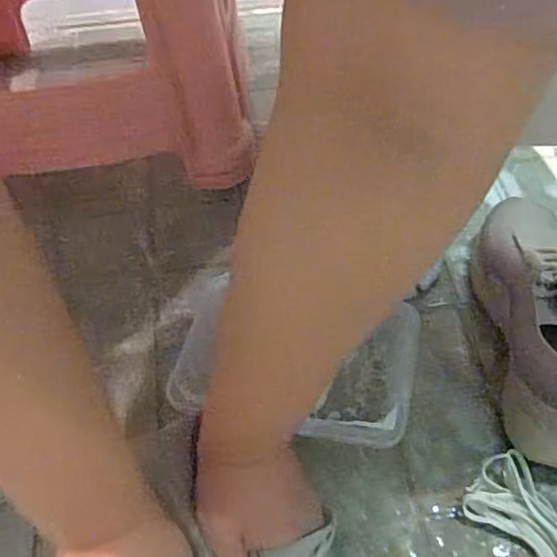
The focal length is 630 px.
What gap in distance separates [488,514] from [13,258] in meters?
0.364

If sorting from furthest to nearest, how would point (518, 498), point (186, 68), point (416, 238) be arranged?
point (186, 68)
point (518, 498)
point (416, 238)

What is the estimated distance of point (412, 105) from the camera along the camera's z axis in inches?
9.67

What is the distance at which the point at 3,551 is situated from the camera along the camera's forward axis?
45.3 cm

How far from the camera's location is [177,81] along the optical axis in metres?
0.620

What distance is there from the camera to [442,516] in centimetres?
45.0

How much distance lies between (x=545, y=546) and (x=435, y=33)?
36.6 centimetres

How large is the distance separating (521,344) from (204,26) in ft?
1.291

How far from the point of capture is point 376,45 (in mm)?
236

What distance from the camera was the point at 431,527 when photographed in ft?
1.470

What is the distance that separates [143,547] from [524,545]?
0.272 m

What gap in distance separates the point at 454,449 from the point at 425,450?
0.075ft

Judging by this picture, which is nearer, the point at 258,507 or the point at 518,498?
the point at 258,507

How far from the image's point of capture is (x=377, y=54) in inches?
9.38

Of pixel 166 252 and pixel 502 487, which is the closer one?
pixel 502 487

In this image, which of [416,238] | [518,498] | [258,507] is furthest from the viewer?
[518,498]

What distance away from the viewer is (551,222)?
0.569 metres

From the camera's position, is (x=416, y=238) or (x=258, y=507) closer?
(x=416, y=238)

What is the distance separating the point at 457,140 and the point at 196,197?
1.492 feet

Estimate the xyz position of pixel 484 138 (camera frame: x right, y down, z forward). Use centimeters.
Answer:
(8.0, -5.4, 24.3)

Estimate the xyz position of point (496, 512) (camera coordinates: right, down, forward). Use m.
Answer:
(0.163, 0.174, 0.445)

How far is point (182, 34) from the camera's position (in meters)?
0.583

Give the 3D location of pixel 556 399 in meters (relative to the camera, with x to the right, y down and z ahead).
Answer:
(0.197, 0.086, 0.427)
